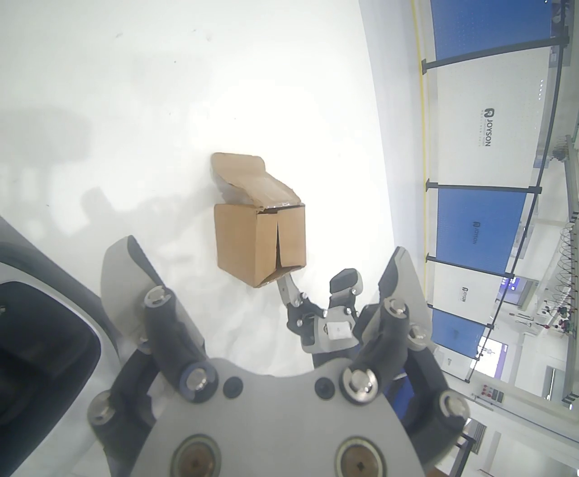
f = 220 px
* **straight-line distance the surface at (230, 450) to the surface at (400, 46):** 272.1cm
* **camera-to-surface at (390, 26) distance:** 165.5cm
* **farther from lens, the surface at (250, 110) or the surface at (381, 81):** The surface at (381, 81)
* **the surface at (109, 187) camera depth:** 18.9cm
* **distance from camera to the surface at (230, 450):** 4.7cm
